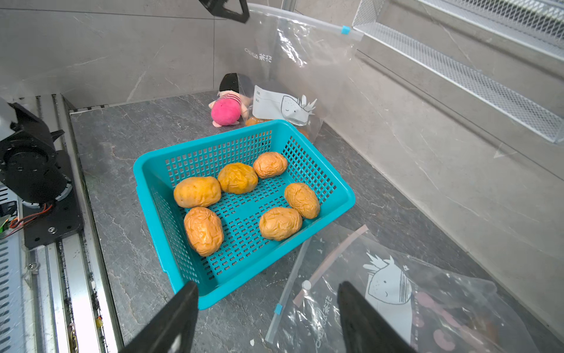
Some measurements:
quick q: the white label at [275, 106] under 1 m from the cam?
yes
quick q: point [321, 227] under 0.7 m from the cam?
yes
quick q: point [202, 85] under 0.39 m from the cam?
no
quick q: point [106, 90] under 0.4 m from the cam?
no
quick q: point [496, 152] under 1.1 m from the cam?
yes
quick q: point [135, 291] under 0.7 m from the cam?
yes
